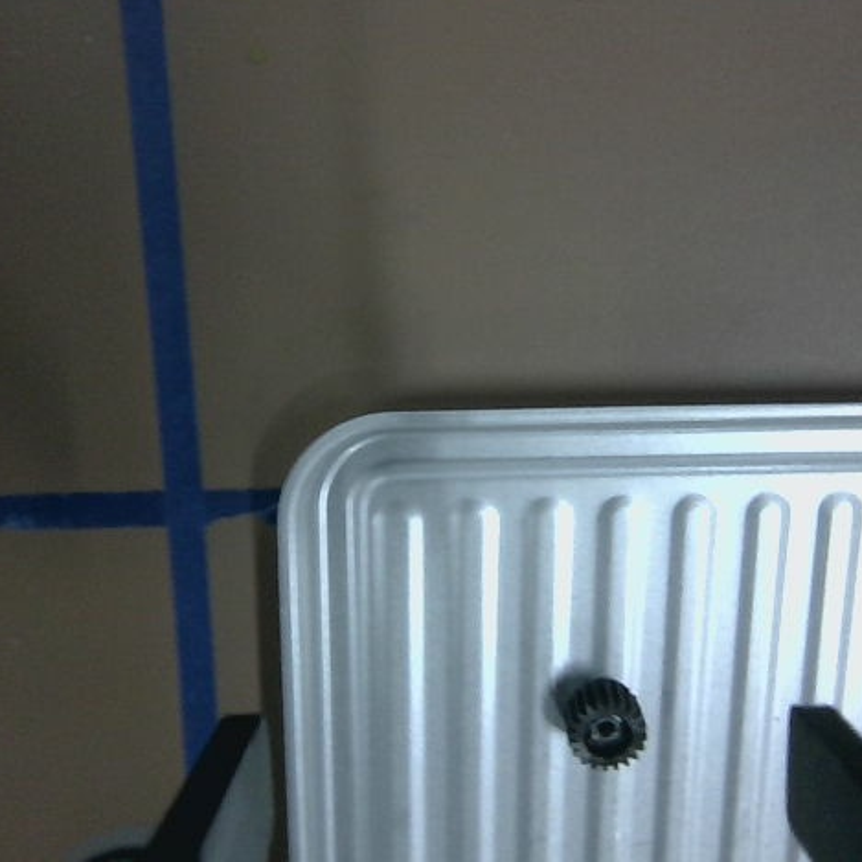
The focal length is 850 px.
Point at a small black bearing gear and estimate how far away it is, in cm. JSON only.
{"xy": [600, 714], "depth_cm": 22.8}
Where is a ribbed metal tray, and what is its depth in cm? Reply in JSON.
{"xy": [743, 563], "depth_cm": 23.6}
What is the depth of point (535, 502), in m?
0.23
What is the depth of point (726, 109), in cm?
21.6
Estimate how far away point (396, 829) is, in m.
0.25
